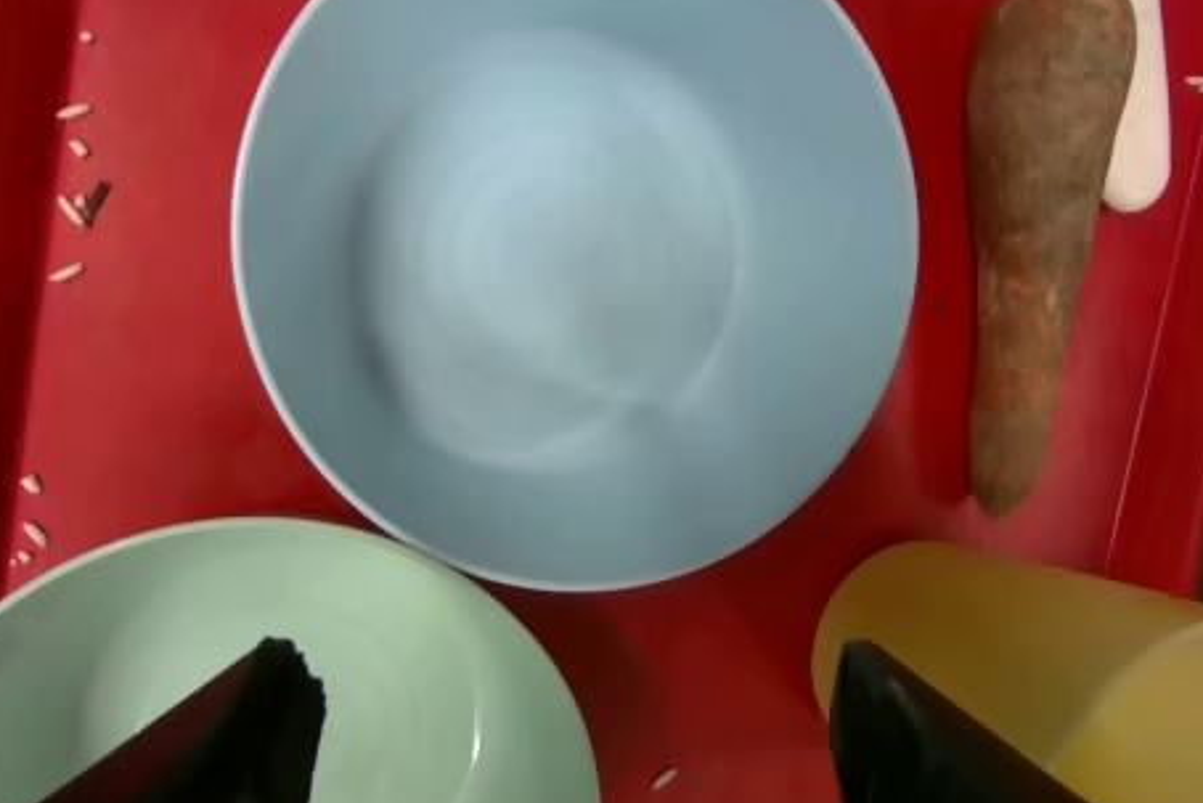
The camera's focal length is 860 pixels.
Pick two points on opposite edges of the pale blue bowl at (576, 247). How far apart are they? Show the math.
Physical size ≈ 11.8 cm
Opposite edges: (234, 247), (918, 247)
Size in pixels = 918 − 234 = 684 px
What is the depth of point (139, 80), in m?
0.170
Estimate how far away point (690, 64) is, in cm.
17.8
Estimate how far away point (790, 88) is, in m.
0.166
